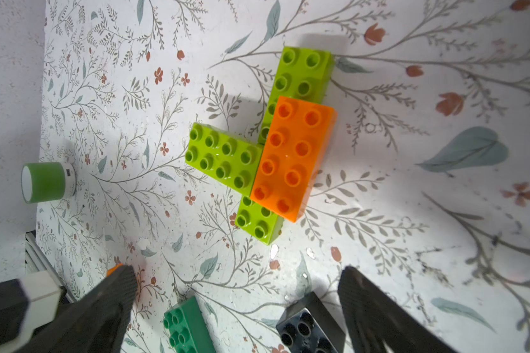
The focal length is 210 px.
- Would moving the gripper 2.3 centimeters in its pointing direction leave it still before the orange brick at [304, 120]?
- yep
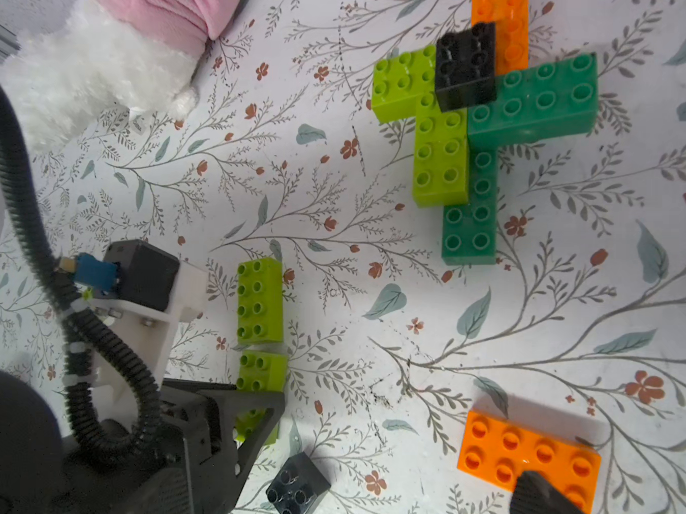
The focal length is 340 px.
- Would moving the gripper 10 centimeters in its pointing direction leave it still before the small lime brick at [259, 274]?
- yep
